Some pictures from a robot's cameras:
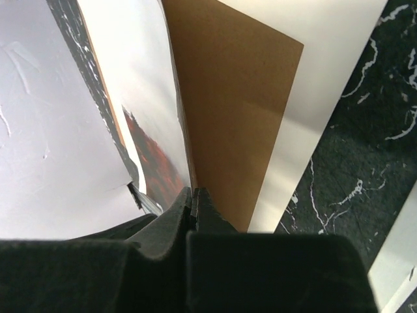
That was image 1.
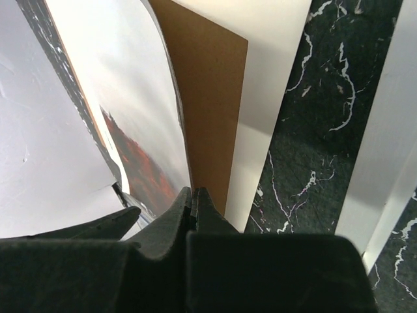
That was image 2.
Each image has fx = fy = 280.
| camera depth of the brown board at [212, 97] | 7.0 inches |
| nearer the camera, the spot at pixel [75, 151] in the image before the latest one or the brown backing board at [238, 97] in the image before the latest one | The brown backing board at [238, 97] in the image before the latest one |
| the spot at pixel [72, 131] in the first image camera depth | 21.5 inches |
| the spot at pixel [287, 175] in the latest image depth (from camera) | 6.7 inches |
